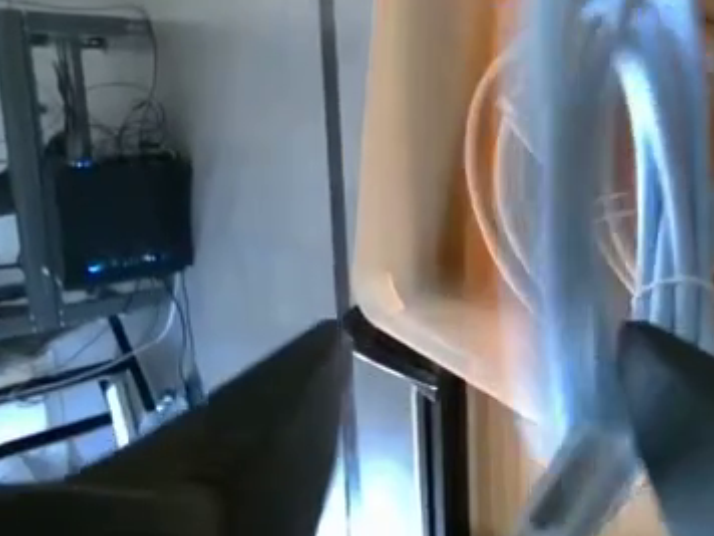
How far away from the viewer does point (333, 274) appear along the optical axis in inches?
80.54

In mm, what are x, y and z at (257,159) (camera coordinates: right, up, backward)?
(-340, 381, -2328)

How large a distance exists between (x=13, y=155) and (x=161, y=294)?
855 mm

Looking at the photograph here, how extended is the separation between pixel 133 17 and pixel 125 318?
1.381 meters

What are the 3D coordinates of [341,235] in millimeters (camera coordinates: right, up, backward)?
(-40, 98, -1986)

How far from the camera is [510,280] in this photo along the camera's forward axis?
311mm

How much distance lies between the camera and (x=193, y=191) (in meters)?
2.784

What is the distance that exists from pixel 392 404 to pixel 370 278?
123 millimetres

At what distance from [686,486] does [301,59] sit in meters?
2.071

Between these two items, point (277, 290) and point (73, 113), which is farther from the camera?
point (73, 113)

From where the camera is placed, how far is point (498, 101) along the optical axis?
0.308m

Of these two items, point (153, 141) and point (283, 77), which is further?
point (153, 141)

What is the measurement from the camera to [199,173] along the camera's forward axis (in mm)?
2705

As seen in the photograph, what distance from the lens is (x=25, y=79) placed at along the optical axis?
2.539 meters

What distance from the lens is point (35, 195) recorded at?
2573 millimetres

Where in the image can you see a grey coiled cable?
(624, 181)

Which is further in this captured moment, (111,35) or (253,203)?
(111,35)

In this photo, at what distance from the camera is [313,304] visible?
7.106 feet
